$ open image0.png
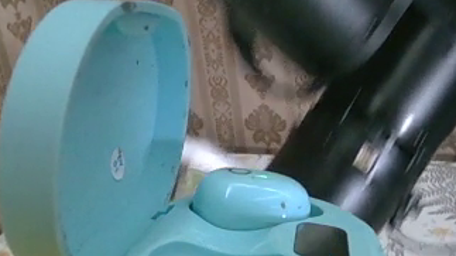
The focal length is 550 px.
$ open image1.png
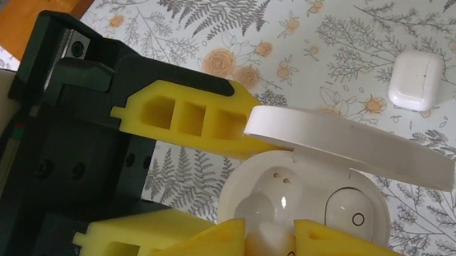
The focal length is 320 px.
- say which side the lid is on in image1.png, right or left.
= right
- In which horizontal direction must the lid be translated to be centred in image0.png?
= right
